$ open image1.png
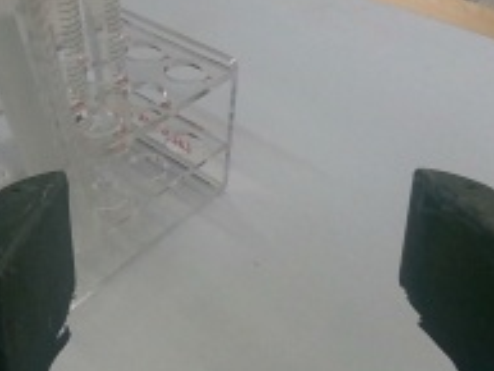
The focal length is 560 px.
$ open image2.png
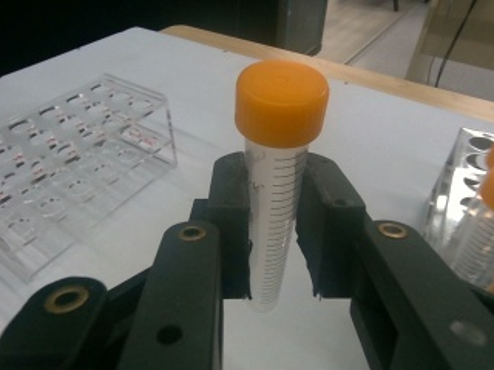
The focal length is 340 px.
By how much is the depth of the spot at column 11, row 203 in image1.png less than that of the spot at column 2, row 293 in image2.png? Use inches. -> 5.5 inches.
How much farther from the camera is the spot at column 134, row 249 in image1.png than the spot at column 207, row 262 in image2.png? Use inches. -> 7.3 inches.
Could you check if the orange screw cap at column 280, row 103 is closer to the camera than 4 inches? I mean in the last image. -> Yes.
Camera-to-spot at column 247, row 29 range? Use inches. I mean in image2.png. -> 58.3 inches.
